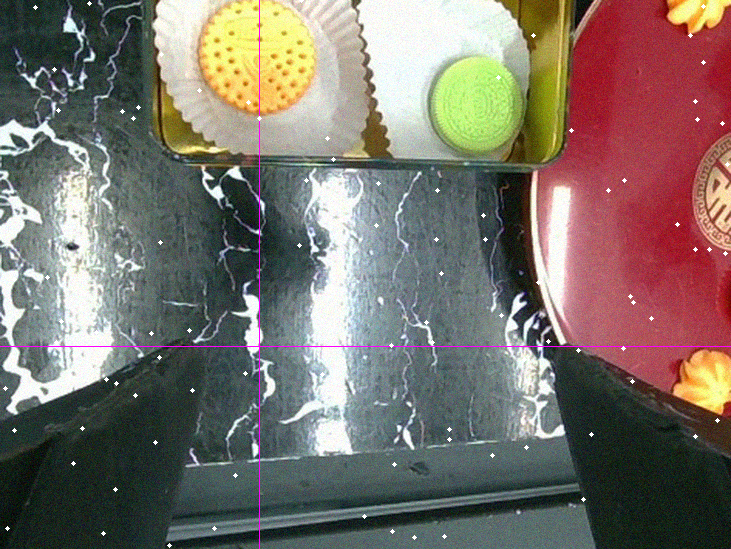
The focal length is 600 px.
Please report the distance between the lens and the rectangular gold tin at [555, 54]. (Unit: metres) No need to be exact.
0.26 m

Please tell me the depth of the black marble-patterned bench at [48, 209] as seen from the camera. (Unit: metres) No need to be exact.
0.26 m

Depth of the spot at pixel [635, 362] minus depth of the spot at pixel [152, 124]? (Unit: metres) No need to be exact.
0.12 m

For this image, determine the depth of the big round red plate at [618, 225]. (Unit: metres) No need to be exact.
0.33 m

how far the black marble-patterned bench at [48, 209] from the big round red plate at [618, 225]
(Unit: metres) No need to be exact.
0.28 m

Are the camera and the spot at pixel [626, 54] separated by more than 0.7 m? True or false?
false

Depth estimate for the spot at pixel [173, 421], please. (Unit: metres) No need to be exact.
0.13 m

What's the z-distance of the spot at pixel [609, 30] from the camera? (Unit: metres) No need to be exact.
0.31 m

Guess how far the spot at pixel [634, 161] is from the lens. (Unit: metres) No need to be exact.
0.32 m

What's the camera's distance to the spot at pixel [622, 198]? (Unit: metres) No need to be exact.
0.32 m

